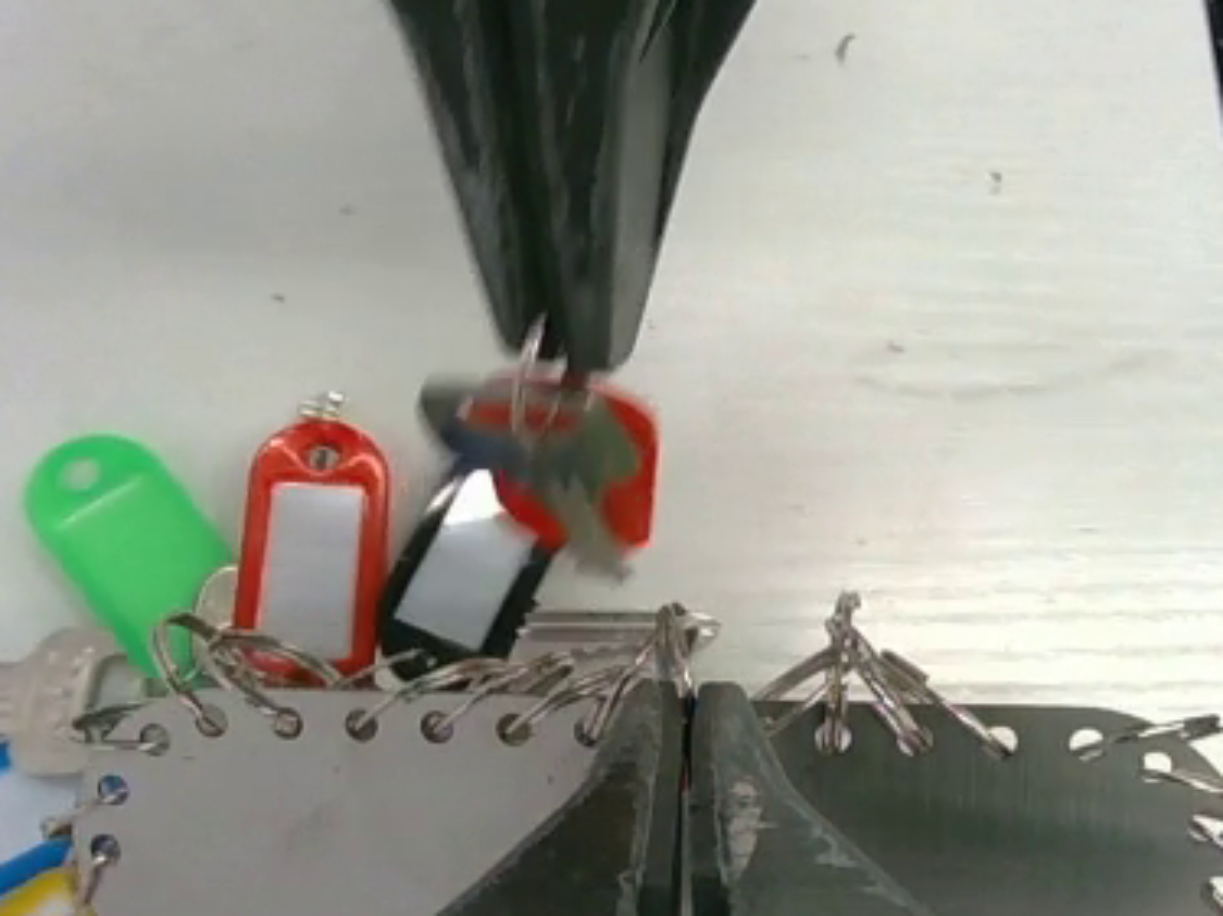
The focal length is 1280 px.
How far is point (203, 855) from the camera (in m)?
0.156
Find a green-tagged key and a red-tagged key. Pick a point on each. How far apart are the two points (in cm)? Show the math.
Green-tagged key: at (112, 513), depth ≈ 20.4 cm
Red-tagged key: at (314, 546), depth ≈ 19.7 cm
Gap in the image plane ≈ 3.5 cm
Depth gap = 20.4 − 19.7 = 0.7 cm
Total distance = √(gap in the image plane² + depth gap²) = √(3.5² + 0.7²) = 3.6 cm
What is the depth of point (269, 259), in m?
0.224
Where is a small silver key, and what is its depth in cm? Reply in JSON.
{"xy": [24, 702], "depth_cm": 19.7}
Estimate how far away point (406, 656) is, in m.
0.196
